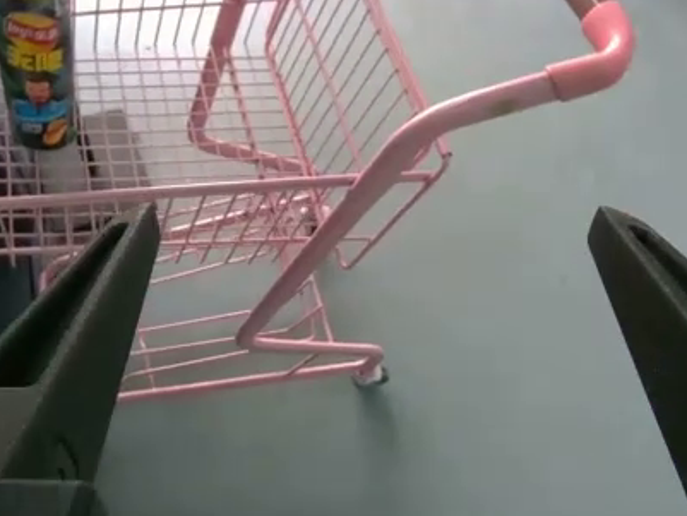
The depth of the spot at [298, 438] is 4 feet.
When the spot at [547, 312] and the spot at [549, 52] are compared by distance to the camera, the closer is the spot at [547, 312].
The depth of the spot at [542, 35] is 6 feet.
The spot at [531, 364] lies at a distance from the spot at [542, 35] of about 4 feet.
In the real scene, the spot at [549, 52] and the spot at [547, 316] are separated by 3 feet, point to point.
